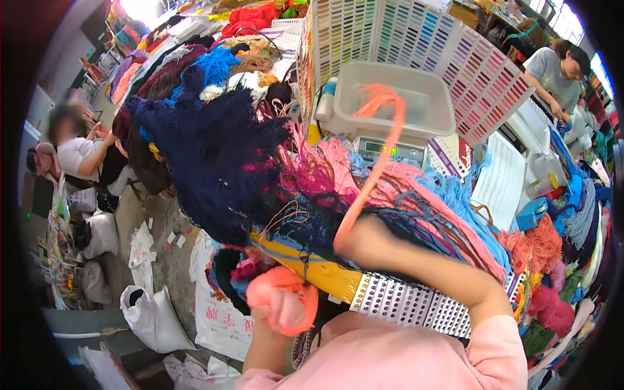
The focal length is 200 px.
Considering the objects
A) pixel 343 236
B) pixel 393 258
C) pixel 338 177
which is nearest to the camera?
pixel 393 258

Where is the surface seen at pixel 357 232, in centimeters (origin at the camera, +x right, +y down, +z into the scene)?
(5.8, 7.2, 33.0)

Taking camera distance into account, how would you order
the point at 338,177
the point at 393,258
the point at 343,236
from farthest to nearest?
the point at 338,177
the point at 343,236
the point at 393,258

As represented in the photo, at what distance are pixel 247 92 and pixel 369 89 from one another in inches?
12.09

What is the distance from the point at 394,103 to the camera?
0.455 metres

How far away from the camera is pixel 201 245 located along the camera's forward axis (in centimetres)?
104.8

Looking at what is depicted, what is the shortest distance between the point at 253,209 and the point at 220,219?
3.16 inches

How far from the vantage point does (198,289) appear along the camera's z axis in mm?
961

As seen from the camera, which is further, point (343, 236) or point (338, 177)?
point (338, 177)

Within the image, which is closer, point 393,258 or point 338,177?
point 393,258

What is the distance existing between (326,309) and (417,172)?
42.2 cm

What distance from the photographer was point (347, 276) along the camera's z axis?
1.407 feet

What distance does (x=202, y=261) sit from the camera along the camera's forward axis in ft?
3.337

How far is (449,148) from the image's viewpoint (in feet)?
1.544

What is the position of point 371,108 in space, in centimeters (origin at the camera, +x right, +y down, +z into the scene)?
(12.1, -20.6, 46.1)

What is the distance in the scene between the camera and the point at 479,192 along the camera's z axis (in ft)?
1.405

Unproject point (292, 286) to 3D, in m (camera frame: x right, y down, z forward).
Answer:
(-0.061, 0.185, 0.353)

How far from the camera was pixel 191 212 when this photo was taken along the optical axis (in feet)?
1.246

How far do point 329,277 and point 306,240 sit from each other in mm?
102

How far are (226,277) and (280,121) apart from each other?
0.713 m

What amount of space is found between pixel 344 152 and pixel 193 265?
1.179 meters

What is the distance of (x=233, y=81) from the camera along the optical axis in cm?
37.9
